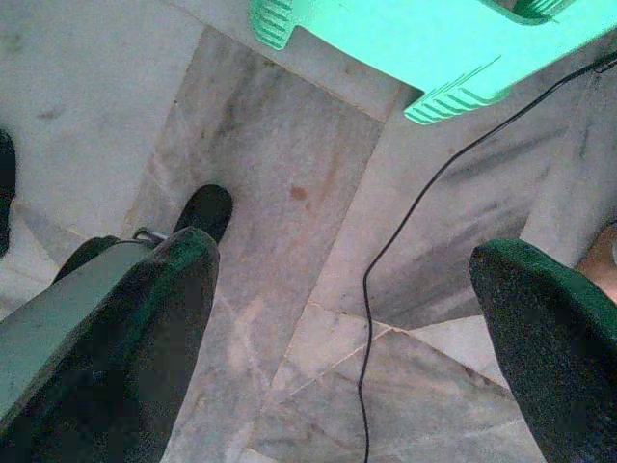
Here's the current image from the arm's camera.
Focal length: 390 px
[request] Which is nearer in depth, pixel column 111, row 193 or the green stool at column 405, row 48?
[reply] The green stool at column 405, row 48.
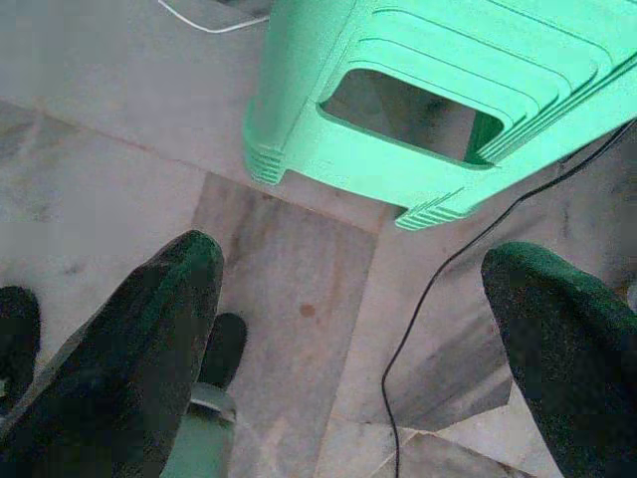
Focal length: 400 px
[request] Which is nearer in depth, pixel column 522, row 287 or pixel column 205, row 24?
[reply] Pixel column 522, row 287.
